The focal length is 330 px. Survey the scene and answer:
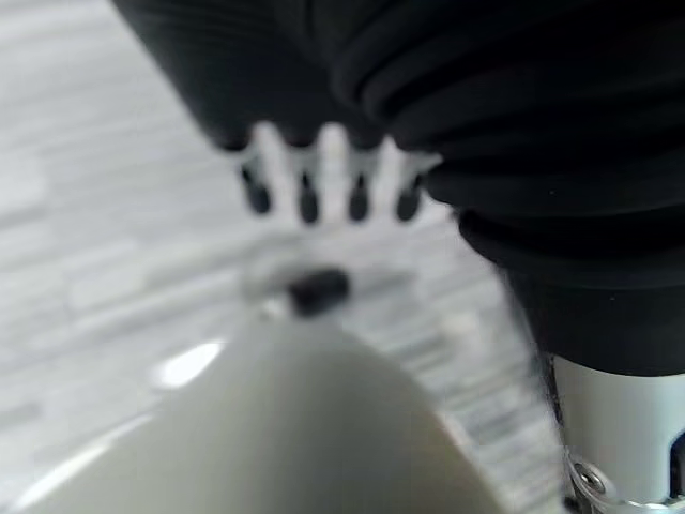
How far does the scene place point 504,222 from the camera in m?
0.084

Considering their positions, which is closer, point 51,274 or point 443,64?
point 443,64

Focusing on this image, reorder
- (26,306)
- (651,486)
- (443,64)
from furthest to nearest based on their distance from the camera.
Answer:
(26,306), (651,486), (443,64)

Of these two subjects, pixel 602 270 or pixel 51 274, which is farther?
pixel 51 274

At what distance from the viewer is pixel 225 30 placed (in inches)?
2.78

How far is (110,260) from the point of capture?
50.2 cm

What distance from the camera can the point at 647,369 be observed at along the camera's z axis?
0.089 meters

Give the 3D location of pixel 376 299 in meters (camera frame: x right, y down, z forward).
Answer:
(0.044, 0.039, 0.559)

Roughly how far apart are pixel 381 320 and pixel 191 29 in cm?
50.8

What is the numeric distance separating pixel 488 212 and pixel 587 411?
80mm

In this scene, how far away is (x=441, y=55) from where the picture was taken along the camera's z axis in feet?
0.194

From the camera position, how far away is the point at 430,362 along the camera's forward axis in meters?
0.562

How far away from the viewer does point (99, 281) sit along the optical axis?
495 millimetres

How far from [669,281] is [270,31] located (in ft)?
0.310

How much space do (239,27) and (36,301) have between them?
0.594m

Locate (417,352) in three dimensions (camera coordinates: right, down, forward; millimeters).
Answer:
(114, 128, 559)

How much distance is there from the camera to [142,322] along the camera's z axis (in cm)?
49.5

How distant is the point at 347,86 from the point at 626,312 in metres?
0.085

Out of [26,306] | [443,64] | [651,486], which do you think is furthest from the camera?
[26,306]

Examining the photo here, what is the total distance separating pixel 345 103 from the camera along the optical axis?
79 mm

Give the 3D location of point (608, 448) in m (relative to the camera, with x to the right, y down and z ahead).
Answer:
(0.086, 0.057, 0.112)

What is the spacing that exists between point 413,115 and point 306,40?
0.028 m

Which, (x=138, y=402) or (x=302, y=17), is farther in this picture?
(x=138, y=402)
